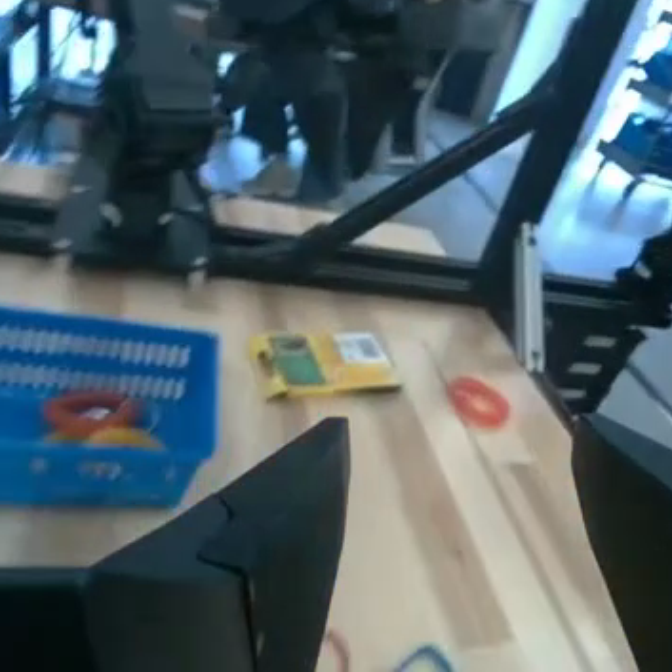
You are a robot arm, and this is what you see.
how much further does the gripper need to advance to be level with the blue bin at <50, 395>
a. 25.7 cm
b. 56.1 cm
a
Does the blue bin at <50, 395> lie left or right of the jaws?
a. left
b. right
a
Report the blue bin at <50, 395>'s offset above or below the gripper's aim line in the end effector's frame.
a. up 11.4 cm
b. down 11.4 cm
b
